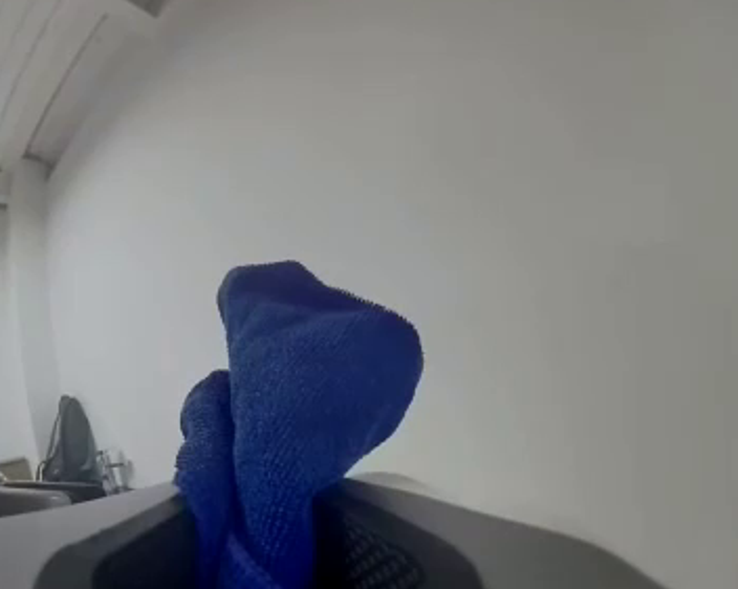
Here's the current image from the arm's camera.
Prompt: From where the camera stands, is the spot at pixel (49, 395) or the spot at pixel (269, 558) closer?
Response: the spot at pixel (269, 558)

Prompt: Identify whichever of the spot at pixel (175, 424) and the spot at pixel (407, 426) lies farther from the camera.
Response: the spot at pixel (175, 424)

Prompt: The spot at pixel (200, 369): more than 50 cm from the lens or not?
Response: yes

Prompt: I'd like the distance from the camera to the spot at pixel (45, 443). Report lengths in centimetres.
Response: 82.9 cm

